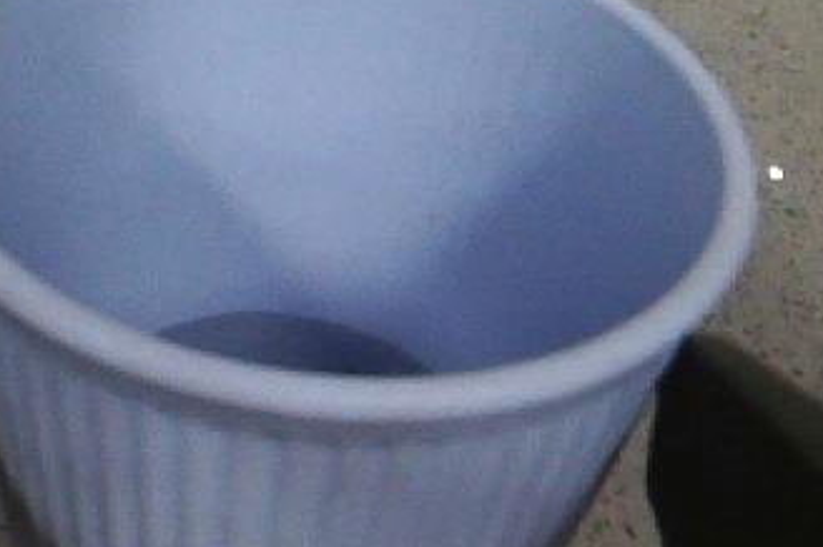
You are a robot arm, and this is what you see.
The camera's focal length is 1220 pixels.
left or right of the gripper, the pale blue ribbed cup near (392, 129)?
Pretty sure it's right.
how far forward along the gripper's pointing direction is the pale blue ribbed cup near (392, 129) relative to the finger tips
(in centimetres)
Something like 5.3 centimetres.
